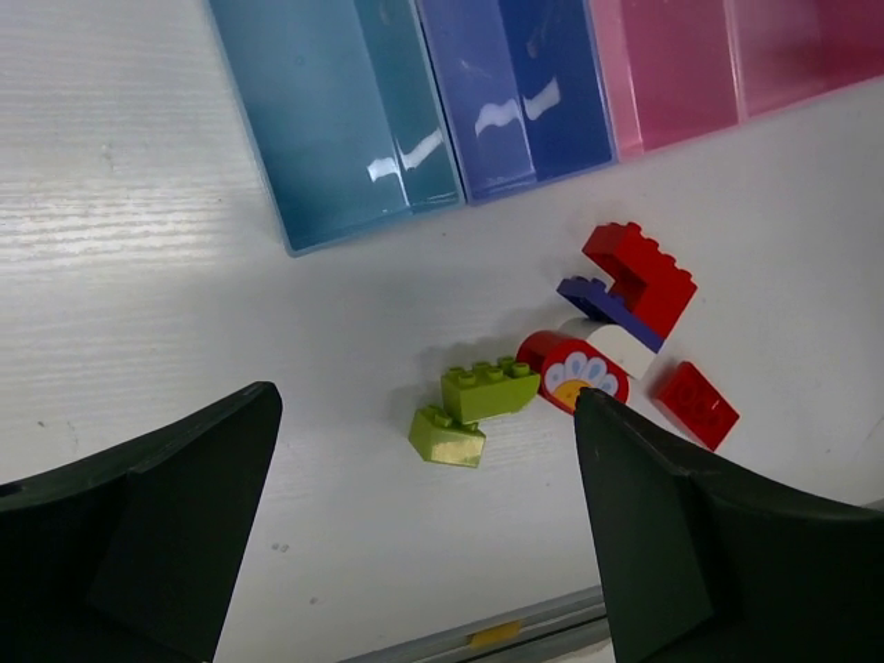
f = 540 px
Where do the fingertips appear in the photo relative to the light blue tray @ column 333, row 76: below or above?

Below

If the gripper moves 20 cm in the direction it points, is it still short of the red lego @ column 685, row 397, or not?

No

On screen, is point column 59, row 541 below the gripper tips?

Yes

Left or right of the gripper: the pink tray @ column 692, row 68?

right

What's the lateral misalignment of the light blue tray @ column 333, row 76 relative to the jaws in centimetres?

4.7 left

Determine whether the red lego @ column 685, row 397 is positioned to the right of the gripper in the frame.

Yes

